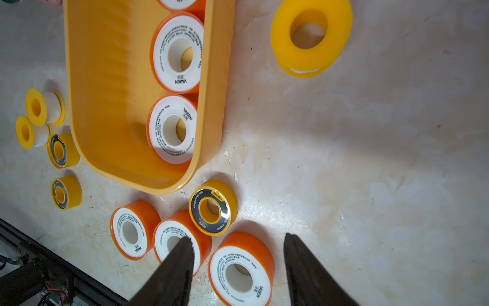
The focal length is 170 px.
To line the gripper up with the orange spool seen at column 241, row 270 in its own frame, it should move 0.1cm right and 11.2cm down.
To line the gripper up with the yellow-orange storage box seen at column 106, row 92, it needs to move 16.3cm left.
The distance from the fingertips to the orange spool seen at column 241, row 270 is 12.4cm.
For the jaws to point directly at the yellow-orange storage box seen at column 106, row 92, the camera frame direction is up.
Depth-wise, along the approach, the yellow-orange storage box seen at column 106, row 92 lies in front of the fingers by 14.9cm.
